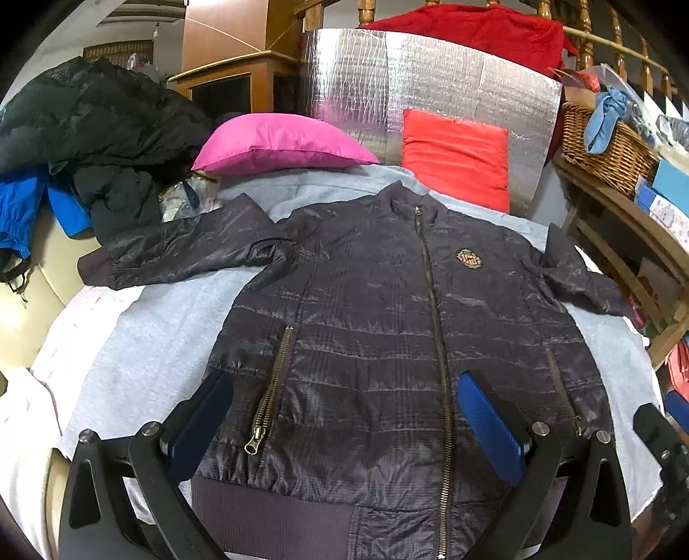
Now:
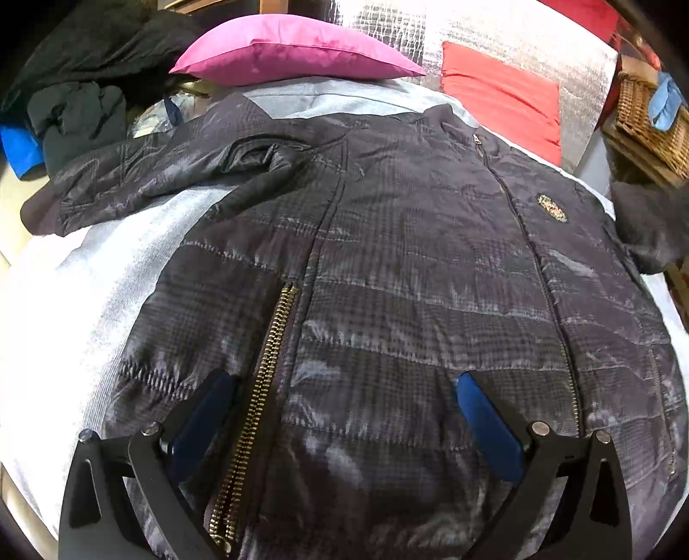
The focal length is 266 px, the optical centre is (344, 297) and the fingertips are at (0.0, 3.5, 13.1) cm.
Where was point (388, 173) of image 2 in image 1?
[345, 255]
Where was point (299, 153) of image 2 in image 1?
[289, 248]
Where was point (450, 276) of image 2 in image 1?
[368, 317]
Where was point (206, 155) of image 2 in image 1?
[235, 250]
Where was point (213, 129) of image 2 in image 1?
[234, 227]
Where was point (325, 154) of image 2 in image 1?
[305, 246]
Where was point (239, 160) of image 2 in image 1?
[255, 255]
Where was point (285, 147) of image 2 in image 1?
[281, 246]
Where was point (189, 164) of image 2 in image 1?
[224, 255]
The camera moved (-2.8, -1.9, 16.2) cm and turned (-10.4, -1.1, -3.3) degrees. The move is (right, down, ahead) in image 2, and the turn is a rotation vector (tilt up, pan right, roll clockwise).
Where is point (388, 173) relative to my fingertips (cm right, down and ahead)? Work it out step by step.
In image 1: (345, 255)
Lens distortion: too large to triangulate
Depth by eye ≈ 21.8 cm
Right of the camera ≈ 4.0 cm
Down from the camera ≈ -11.1 cm
Offset = (right, down, depth) - fingertips = (4.0, -11.1, 21.8) - (0.0, 3.5, 13.1) = (4.0, -14.6, 8.7) cm
Between the fingers? no
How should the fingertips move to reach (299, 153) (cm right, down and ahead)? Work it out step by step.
In image 1: (289, 248)
Lens distortion: too large to triangulate
Depth by eye ≈ 20.1 cm
Right of the camera ≈ -3.9 cm
Down from the camera ≈ -12.4 cm
Offset = (right, down, depth) - fingertips = (-3.9, -12.4, 20.1) - (0.0, 3.5, 13.1) = (-3.9, -15.9, 7.0) cm
Between the fingers? no
